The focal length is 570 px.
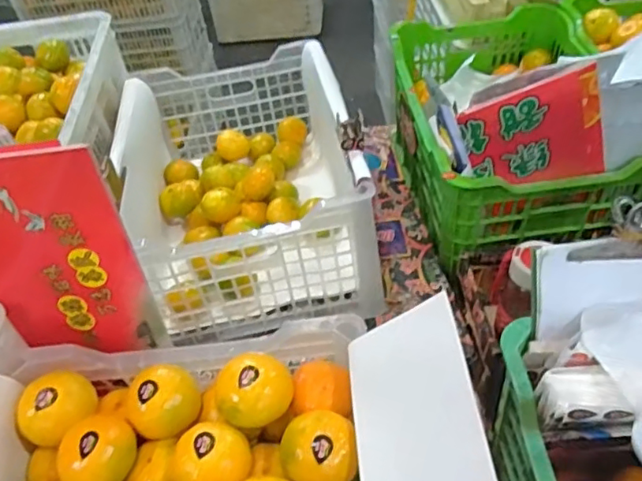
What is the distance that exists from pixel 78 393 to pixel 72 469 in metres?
0.081

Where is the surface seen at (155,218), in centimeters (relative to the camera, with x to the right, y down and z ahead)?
(-27.3, -3.7, 94.1)

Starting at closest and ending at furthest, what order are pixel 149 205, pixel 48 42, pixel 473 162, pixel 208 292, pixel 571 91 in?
1. pixel 571 91
2. pixel 473 162
3. pixel 208 292
4. pixel 149 205
5. pixel 48 42

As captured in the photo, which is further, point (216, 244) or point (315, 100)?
point (315, 100)

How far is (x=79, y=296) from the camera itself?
0.598 metres

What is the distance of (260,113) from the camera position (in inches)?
44.64

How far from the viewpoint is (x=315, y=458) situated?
0.469m

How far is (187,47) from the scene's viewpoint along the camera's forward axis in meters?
2.250

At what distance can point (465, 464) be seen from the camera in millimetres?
393

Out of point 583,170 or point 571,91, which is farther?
point 583,170

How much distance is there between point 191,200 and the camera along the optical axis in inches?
38.95

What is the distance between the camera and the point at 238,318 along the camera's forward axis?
32.13 inches

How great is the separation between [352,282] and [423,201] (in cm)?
27.8

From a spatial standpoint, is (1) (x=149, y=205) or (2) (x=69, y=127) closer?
(2) (x=69, y=127)

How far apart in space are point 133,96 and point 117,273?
1.661ft

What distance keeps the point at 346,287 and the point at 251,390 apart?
1.012ft

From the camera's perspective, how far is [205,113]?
1.114 m

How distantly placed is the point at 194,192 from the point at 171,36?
55.14 inches

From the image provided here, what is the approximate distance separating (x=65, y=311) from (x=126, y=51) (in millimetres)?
1821

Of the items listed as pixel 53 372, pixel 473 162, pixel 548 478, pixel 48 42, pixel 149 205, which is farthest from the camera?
pixel 48 42

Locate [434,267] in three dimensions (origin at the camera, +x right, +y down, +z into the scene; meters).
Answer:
(0.176, 0.042, 0.887)

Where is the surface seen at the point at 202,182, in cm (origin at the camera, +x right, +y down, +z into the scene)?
(-20.9, -10.2, 100.5)

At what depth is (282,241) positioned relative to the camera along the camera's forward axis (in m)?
0.724
